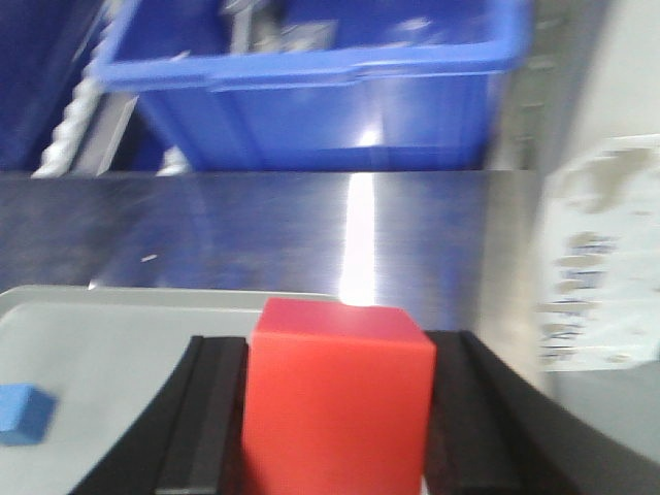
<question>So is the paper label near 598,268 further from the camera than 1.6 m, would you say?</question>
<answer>no</answer>
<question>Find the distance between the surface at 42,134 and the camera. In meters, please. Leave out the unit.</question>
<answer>0.619</answer>
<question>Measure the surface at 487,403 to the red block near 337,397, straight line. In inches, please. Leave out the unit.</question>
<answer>1.0</answer>
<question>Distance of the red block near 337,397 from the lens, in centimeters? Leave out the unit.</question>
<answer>9.5</answer>
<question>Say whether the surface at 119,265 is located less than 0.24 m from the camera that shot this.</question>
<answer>no</answer>
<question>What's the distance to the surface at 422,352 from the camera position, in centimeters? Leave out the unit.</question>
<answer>9.7</answer>
